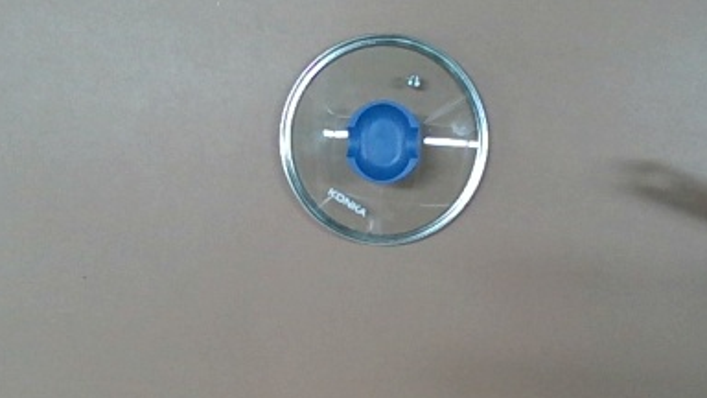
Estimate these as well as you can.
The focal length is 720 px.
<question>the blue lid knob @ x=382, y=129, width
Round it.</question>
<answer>roughly 5 centimetres</answer>
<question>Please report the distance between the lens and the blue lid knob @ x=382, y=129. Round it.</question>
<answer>roughly 54 centimetres</answer>
